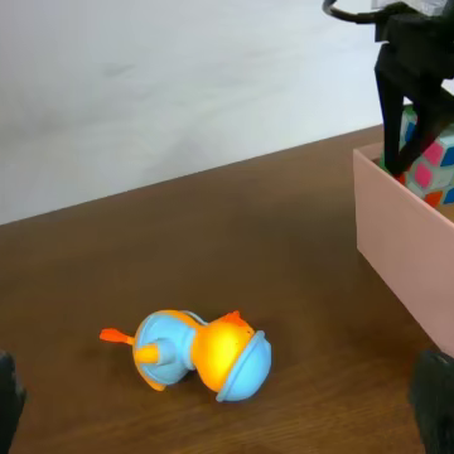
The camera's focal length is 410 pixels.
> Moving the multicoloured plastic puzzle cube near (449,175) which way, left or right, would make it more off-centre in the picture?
right
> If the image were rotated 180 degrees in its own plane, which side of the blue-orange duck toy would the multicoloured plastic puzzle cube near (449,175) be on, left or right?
left
